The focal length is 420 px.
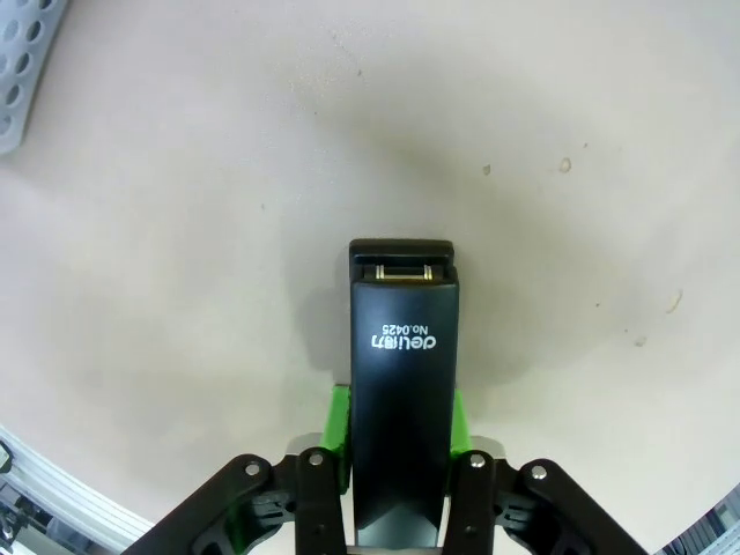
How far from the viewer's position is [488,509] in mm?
84

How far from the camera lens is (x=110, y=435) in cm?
18.4

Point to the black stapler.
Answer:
(402, 371)

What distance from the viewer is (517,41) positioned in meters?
0.104

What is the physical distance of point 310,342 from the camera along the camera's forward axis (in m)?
0.150

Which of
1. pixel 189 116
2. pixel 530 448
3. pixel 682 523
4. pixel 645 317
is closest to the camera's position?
pixel 189 116

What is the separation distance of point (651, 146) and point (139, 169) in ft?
0.574

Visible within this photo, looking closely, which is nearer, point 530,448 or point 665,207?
point 665,207

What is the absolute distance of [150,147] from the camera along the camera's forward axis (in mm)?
121

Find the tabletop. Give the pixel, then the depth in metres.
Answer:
(172,290), 0.144 metres

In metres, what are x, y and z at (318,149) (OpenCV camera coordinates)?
(-0.016, -0.041, 0.121)

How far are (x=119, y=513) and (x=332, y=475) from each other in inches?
21.91

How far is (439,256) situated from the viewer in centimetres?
11.0

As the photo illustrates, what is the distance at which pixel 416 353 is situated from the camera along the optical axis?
0.320ft

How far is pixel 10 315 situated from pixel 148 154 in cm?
12.7

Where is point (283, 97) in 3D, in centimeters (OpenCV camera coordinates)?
(-2.6, -5.7, 11.4)

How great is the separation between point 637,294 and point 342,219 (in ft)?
0.371

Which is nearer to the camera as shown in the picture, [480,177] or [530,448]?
[480,177]

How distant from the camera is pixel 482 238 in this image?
0.131m
